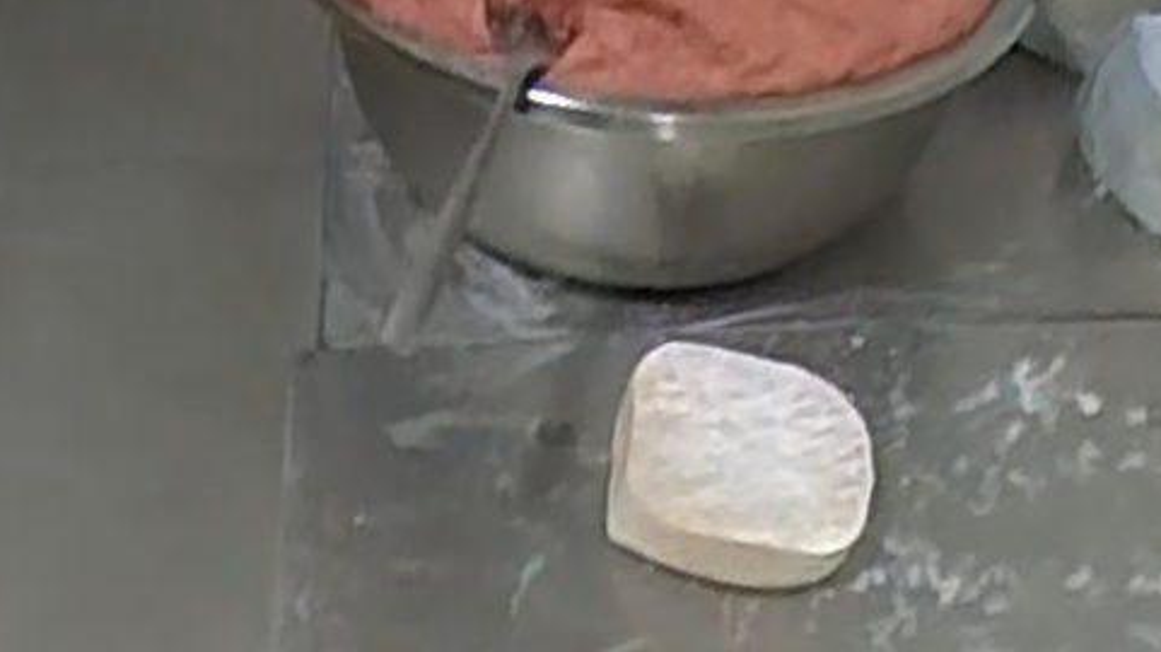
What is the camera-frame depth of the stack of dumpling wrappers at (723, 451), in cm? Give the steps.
Opposite edges: (609, 464), (875, 464)
Physical size across the line of sight ≈ 8.8 cm
Size in pixels = 875 − 609 = 266 px
Focal length ≈ 1840 px
Depth = focal length × physical size ÷ size in pixels = 1840 × 8.8 ÷ 266 = 60.9 cm
